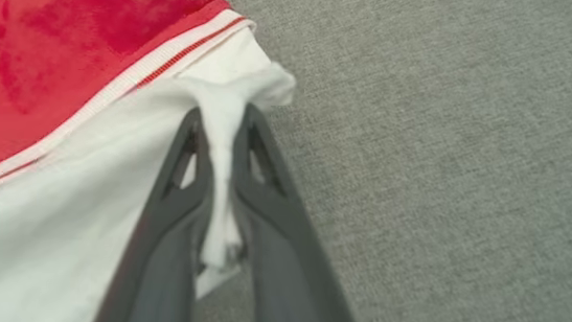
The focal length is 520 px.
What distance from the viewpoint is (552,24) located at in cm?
19.0

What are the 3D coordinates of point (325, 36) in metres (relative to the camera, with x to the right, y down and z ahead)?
(0.015, -0.047, 0.192)

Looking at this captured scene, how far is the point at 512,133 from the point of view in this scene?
17.2 centimetres

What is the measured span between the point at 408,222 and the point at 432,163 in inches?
0.81

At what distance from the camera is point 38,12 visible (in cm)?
16.9

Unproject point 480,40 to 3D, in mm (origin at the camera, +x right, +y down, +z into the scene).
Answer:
(68, -43, 188)

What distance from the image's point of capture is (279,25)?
0.196 metres

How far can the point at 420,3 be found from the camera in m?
0.197

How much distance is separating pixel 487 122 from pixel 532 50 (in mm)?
34

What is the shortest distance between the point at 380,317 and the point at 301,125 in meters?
0.061

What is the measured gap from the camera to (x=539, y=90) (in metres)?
0.179

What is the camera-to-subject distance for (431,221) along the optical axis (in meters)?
0.162

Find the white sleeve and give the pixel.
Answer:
(37,269)

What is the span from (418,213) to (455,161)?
2.1 centimetres

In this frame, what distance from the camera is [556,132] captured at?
172 millimetres
